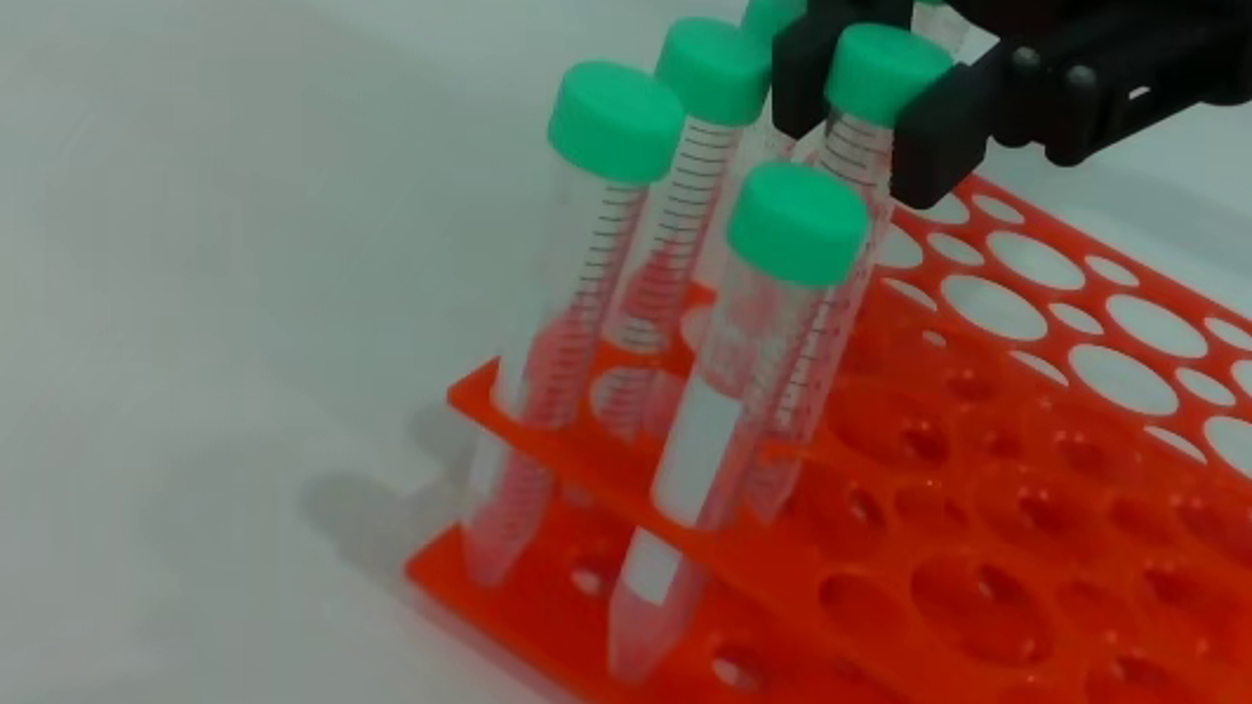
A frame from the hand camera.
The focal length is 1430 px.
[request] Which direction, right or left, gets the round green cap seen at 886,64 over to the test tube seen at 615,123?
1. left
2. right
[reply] 1.
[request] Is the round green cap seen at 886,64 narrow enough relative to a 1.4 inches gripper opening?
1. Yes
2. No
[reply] 1.
